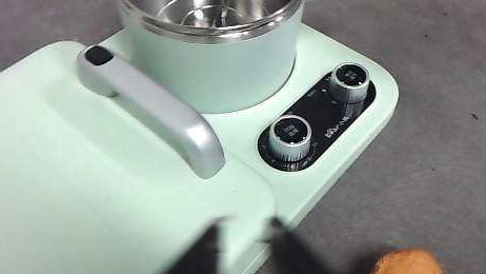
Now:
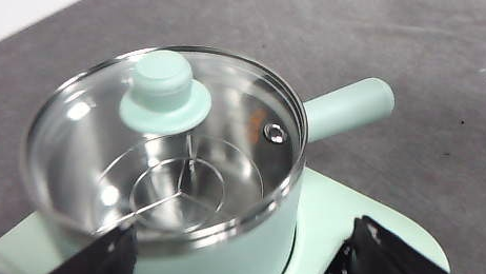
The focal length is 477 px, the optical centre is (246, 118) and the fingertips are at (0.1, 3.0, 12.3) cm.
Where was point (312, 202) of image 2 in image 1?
[309, 48]
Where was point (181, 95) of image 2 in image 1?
out of view
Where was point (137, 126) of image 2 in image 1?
out of view
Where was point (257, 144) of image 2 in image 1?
out of view
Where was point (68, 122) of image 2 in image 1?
out of view
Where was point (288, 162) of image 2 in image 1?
out of view
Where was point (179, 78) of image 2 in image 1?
out of view
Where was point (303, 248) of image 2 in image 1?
[297, 74]
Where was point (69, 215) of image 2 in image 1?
[148, 13]
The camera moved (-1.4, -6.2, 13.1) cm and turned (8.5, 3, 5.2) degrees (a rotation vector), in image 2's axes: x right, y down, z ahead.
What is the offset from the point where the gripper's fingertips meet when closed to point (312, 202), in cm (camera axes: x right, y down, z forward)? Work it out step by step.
In image 1: (309, 48)
Lens distortion: small
Without the rotation = (309, 48) rotated by (-8.5, -3, -5.2) degrees = (280, 115)
Disparity in y = 115 - 202 = -87 px
Pixels from centre = 115 - 118 = -3 px
Depth = (focal length × move down - pixels from centre × move ahead) / disparity = (477 × (-6.2) - (-3) × 13.1) / (-87) = (-2957.4 - (-39.3)) / (-87) = -2918.1 / (-87) = 33.5 cm
Right of the camera = (x - centre x) × depth / focal length = (312 - 246) × 33.5 / 477 = 4.6 cm
Down from the camera = (y - centre y) × depth / focal length = (202 - 118) × 33.5 / 477 = 5.9 cm
From the fingertips = (right, down, depth) - fingertips = (4.6, 5.9, 33.5) - (0.1, 3.0, 12.3) = (4.5, 2.9, 21.2) cm
Between the fingers? no
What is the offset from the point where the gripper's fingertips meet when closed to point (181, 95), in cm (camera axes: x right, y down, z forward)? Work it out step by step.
In image 1: out of view, so can't triangulate
Estimated depth ≈ 24.8 cm
Right of the camera = (x - centre x) × depth / focal length = (181 - 246) × 24.8 / 477 = -3.4 cm
Down from the camera = (y - centre y) × depth / focal length = (95 - 118) × 24.8 / 477 = -1.2 cm
From the fingertips = (right, down, depth) - fingertips = (-3.4, -1.2, 24.8) - (0.1, 3.0, 12.3) = (-3.5, -4.2, 12.5) cm
Between the fingers? no
